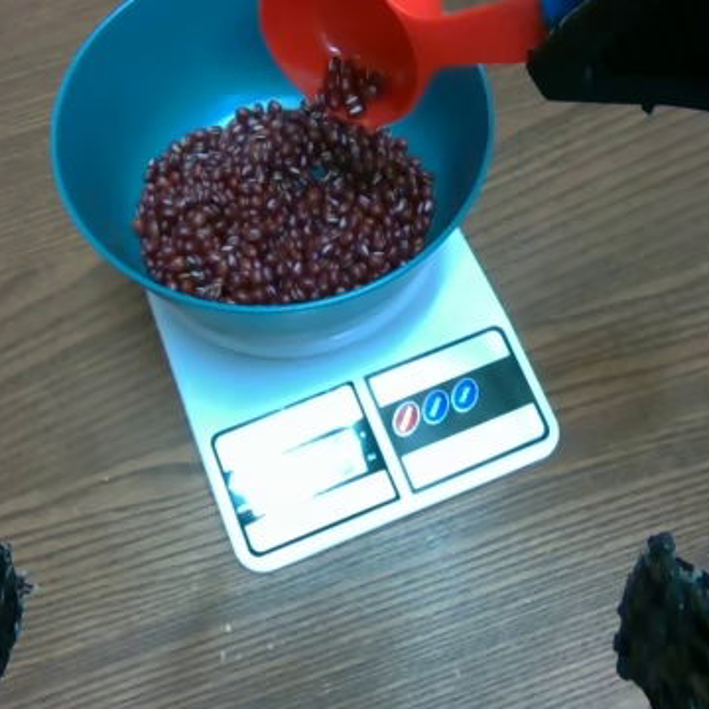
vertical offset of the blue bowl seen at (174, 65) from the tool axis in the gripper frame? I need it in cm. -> up 6.3 centimeters
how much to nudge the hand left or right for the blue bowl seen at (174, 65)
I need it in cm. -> left 7.1 centimeters
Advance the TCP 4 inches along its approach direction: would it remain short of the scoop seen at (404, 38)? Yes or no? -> yes
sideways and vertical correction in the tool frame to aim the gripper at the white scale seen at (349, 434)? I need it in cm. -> right 0.8 centimeters, then down 8.3 centimeters
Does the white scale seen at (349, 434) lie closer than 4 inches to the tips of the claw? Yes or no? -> no
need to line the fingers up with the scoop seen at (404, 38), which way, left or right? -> right
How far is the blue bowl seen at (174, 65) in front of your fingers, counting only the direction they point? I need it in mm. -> 247 millimeters
